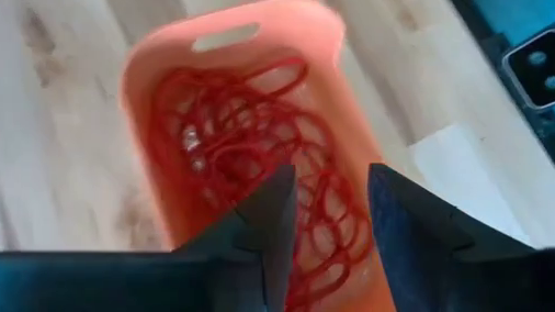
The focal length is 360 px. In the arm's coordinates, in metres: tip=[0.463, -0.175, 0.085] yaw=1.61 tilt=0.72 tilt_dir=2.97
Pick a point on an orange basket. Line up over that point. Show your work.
Orange basket: pixel (299, 32)
Spot straight below the gripper: (292, 212)
Offset right in the image ≈ -0.004 m
Offset up in the image ≈ 0.085 m
Image right, in the arm's axes = (cos(yaw), sin(yaw)) = (cos(1.61), sin(1.61)) = (-0.039, 0.999)
Image up, in the arm's axes = (-sin(yaw), cos(yaw)) = (-0.999, -0.039)
Move = offset right * image right + offset up * image up = -0.004 * (-0.039, 0.999) + 0.085 * (-0.999, -0.039) = (-0.085, -0.007) m
Target = tip + move = (0.463, -0.175) + (-0.085, -0.007) = (0.378, -0.182) m
Length of the move = sqrt((-0.085)^2 + (-0.007)^2) = 0.085 m
Already lined up (within 0.02 m)? 0.085 >= 0.02, so no
